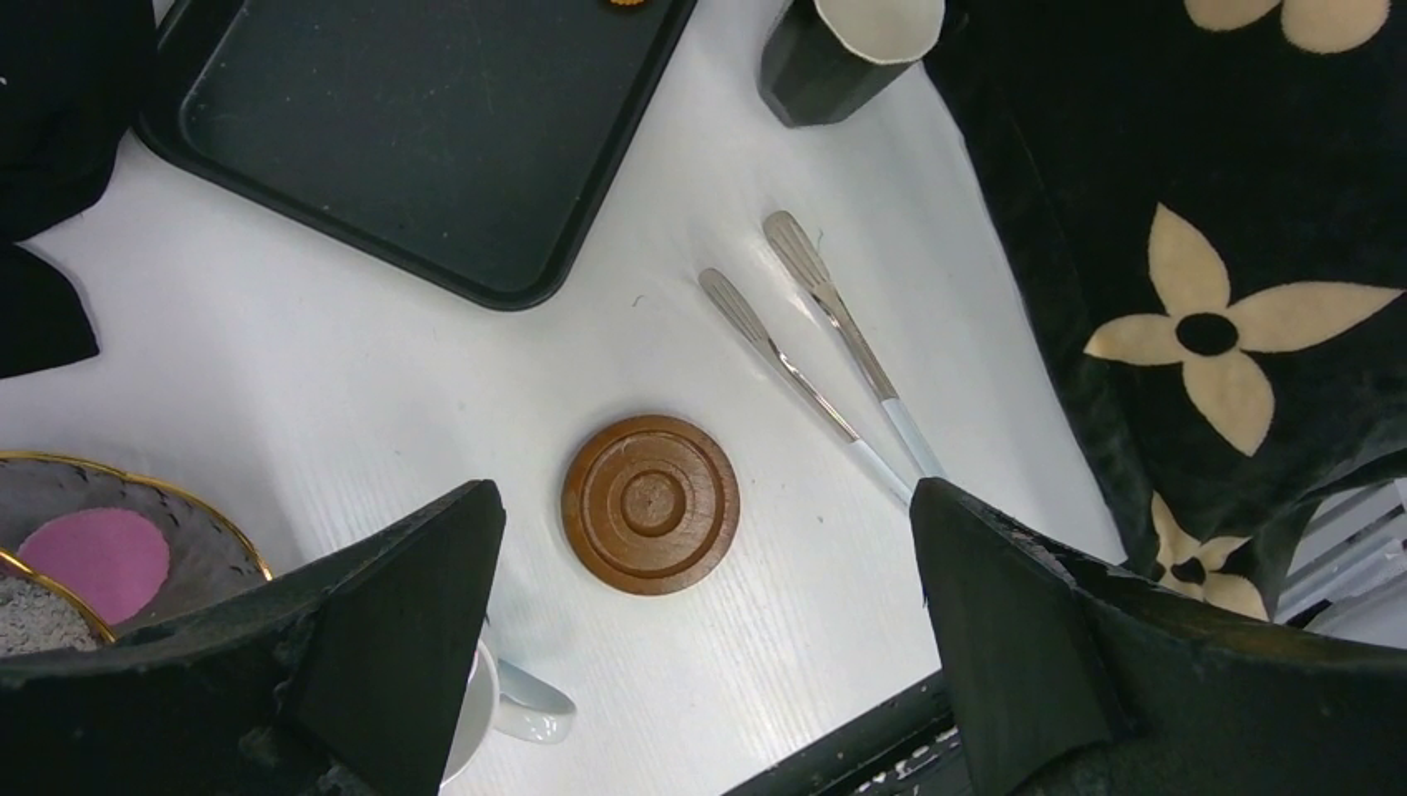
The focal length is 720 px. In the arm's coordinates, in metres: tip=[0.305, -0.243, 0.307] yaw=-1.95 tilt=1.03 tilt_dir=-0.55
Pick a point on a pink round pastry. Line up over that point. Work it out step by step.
Pink round pastry: pixel (100, 548)
Going straight down, the gripper lands at: (577, 491)
Gap right in the image: about -0.222 m
Gap up in the image: about -0.025 m
Image right, in the arm's axes = (cos(yaw), sin(yaw)) = (cos(-1.95), sin(-1.95)) = (-0.370, -0.929)
Image up, in the arm's axes = (-sin(yaw), cos(yaw)) = (0.929, -0.370)
Move = gap right * image right + gap up * image up = -0.222 * (-0.370, -0.929) + (-0.025) * (0.929, -0.370) = (0.059, 0.215) m
New position = tip + move = (0.305, -0.243) + (0.059, 0.215) = (0.364, -0.028) m
Length of the move = sqrt(0.059^2 + 0.215^2) = 0.223 m
Lined up already (within 0.02 m)? 0.223 >= 0.02, so no
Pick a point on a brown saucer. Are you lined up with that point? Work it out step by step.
Brown saucer: pixel (652, 481)
Going straight down, the gripper lands at: (577, 491)
Gap right in the image: about 0.045 m
Gap up in the image: about 0.005 m
Image right, in the arm's axes = (cos(yaw), sin(yaw)) = (cos(-1.95), sin(-1.95)) = (-0.370, -0.929)
Image up, in the arm's axes = (-sin(yaw), cos(yaw)) = (0.929, -0.370)
Move = gap right * image right + gap up * image up = 0.045 * (-0.370, -0.929) + 0.005 * (0.929, -0.370) = (-0.012, -0.044) m
New position = tip + move = (0.305, -0.243) + (-0.012, -0.044) = (0.293, -0.287) m
Length of the move = sqrt((-0.012)^2 + (-0.044)^2) = 0.046 m
Lined up (within 0.02 m)? 0.046 >= 0.02, so no
